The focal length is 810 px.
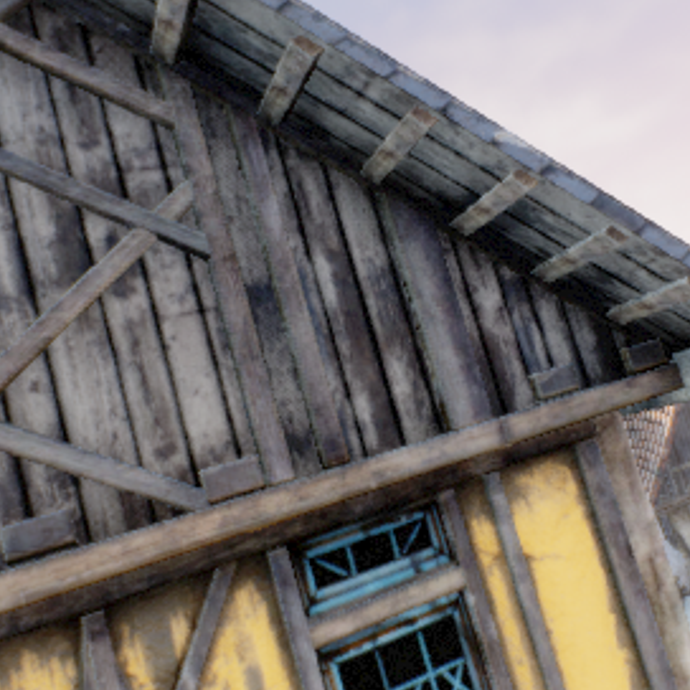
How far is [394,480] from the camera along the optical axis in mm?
3359

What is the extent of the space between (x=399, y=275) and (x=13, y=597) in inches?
75.3

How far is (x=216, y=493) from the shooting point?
3.14m

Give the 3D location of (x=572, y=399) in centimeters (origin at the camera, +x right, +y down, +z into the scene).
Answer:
(107, 25, 370)

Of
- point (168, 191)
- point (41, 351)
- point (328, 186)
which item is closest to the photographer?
point (41, 351)

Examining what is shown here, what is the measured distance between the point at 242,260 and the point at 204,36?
2.95ft

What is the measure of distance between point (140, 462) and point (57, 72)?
1576 millimetres

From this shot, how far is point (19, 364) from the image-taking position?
3051mm

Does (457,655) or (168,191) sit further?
(457,655)

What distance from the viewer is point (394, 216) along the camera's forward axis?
362cm

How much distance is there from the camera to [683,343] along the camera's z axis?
389cm

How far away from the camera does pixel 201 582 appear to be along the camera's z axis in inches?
132

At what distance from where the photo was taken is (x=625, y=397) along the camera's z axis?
379 centimetres

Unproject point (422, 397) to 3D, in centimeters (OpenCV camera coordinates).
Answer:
(35, 22, 353)

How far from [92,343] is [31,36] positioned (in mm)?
1274

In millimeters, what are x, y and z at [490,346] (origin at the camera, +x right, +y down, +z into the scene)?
(685, -1, 3683)

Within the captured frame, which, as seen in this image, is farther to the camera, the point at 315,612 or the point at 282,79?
the point at 315,612

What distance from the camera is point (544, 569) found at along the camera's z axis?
381 cm

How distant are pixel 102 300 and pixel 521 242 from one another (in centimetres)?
182

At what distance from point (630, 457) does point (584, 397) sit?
0.64m

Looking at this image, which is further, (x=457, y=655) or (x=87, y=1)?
(x=457, y=655)

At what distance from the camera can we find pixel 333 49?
2.99 metres

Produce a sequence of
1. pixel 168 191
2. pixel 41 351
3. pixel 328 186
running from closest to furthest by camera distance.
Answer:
pixel 41 351, pixel 168 191, pixel 328 186
